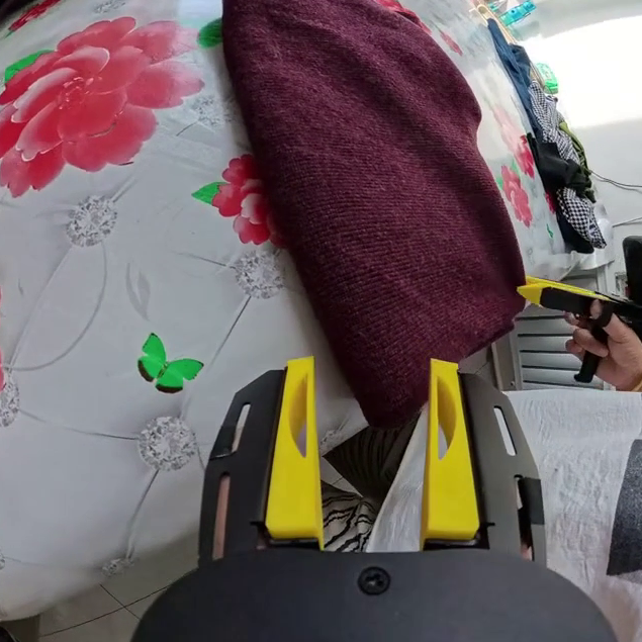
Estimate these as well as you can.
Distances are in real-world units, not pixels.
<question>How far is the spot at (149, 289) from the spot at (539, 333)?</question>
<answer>roughly 200.9 cm</answer>
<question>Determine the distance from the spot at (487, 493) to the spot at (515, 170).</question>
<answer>I'd say 65.9 cm.</answer>
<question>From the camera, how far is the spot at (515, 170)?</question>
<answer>46.8 cm.</answer>
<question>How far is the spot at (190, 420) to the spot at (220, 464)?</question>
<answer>Roughly 8.6 cm in a straight line.</answer>
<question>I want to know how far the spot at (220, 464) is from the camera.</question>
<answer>7.6 cm or so.</answer>
